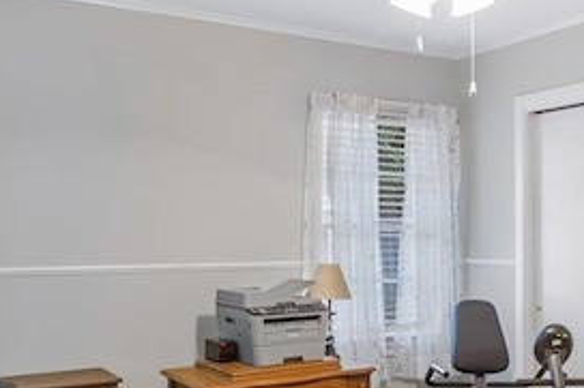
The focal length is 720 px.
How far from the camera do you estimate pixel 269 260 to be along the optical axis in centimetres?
397

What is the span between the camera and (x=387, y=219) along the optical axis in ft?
14.3

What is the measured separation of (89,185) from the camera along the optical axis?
349 centimetres

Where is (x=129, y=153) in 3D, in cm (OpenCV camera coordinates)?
(-81, -20, 360)

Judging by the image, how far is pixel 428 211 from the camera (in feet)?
14.5

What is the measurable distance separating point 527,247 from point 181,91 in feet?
7.11

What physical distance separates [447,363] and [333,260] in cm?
102

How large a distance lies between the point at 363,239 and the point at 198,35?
1470 millimetres

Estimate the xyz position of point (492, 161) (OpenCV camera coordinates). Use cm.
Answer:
(124, -19, 444)

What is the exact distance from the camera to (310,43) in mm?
4176

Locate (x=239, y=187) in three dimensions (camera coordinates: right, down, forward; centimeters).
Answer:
(-29, -3, 390)

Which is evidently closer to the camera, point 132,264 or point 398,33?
point 132,264

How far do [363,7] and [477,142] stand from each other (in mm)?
1330

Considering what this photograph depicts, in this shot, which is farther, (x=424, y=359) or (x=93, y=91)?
(x=424, y=359)

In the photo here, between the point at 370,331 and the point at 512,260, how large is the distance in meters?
0.95

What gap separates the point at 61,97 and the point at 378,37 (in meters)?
1.88

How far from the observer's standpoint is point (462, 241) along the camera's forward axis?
461 cm

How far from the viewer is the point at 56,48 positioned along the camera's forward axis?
11.4 feet

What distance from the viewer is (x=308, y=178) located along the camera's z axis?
408cm

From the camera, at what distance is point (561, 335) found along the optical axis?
3219mm

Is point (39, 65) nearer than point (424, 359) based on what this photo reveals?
Yes
